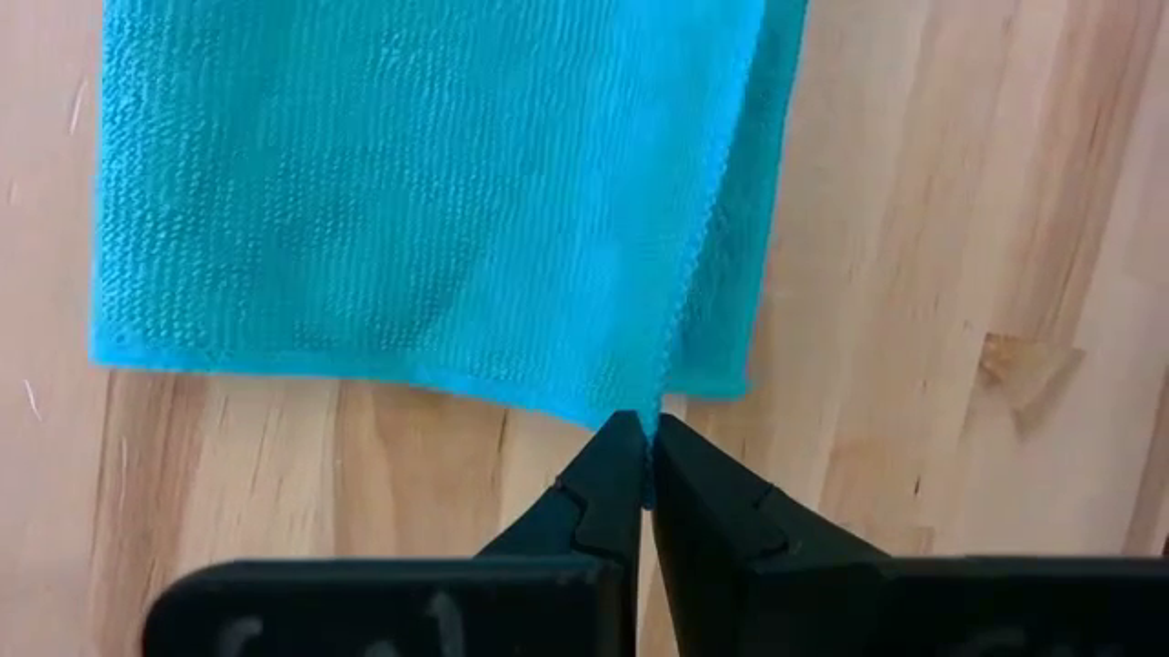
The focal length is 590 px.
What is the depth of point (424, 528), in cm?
14.2
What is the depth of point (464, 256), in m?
0.132
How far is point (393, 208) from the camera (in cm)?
12.8
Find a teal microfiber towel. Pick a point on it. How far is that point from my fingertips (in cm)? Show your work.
Where the fingertips would meet: at (644, 437), depth ≈ 11.0 cm
Teal microfiber towel: at (435, 190), depth ≈ 12.9 cm
Ahead = object depth − fingertip depth = 12.9 − 11.0 = 1.9 cm
Right of the fingertips ≈ -4.4 cm
Down from the fingertips ≈ -5.0 cm
Straight-line distance = √(ahead² + right² + down²) = √(1.9² + (-4.4)² + (-5.0)²) = 6.9 cm
